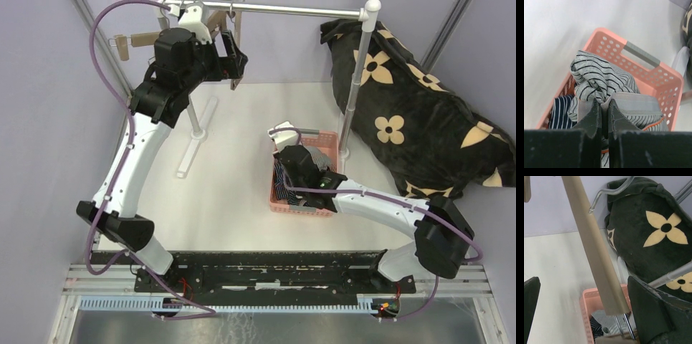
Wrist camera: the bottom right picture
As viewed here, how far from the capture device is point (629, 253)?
0.628m

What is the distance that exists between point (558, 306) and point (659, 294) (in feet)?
1.620

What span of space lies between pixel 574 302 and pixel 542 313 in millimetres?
121

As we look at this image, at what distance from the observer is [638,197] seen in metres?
0.541

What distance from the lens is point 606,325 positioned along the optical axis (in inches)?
19.59

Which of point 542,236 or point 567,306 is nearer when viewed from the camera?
point 567,306

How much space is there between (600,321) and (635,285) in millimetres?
432

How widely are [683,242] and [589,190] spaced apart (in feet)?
1.202

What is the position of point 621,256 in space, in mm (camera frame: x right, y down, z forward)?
(56, -16, 681)

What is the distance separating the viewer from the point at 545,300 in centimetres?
51.5

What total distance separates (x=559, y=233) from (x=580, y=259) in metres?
0.157

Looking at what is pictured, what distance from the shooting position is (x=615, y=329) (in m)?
0.485

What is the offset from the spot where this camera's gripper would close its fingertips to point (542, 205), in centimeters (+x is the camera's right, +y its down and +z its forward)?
(-19.9, -20.8, 34.3)

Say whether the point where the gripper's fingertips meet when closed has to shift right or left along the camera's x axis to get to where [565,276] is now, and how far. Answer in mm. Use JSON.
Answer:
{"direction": "left", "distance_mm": 146}

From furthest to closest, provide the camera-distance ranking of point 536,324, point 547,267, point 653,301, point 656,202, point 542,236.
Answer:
point 542,236 > point 547,267 > point 656,202 > point 536,324 > point 653,301

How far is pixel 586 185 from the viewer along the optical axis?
503mm

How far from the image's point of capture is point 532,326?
0.462m

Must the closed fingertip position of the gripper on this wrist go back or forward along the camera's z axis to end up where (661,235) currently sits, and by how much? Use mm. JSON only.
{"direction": "forward", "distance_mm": 398}

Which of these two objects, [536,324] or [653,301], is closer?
[653,301]

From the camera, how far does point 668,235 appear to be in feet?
1.778

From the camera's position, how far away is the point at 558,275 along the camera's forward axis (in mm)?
578

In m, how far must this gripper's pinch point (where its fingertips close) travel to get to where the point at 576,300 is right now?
0.449

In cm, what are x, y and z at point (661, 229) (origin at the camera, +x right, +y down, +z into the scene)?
(17.6, -10.4, 54.2)

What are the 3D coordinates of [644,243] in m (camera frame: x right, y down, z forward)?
(0.128, -0.060, 0.573)

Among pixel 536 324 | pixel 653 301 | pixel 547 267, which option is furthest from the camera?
pixel 547 267

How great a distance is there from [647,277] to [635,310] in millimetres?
536

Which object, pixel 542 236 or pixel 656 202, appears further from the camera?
pixel 542 236
